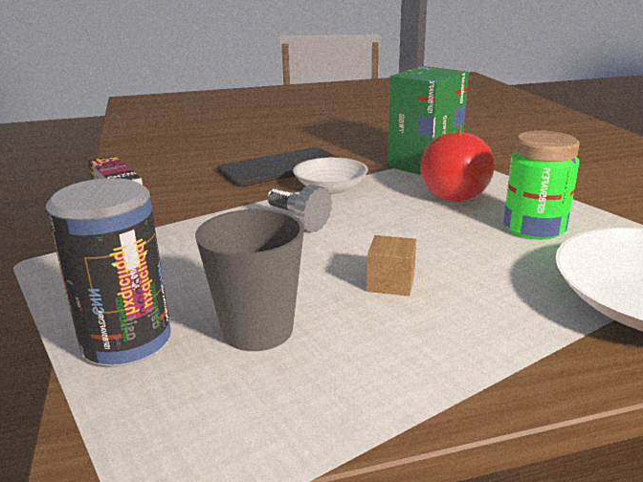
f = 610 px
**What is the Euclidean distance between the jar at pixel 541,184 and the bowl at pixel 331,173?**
281 mm.

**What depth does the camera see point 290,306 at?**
448 mm.

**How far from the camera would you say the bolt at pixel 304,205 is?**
609 mm.

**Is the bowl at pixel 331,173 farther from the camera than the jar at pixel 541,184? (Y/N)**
Y.

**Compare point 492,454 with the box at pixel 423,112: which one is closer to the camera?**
Point 492,454.

